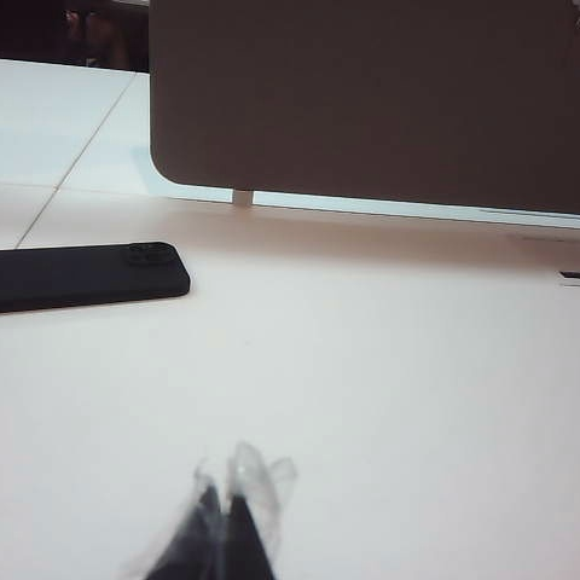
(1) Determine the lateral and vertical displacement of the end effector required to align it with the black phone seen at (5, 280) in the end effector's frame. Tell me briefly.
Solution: You'd move 19.2 cm to the left and 11.0 cm down.
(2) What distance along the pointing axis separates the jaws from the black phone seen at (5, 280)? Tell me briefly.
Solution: About 29.2 cm.
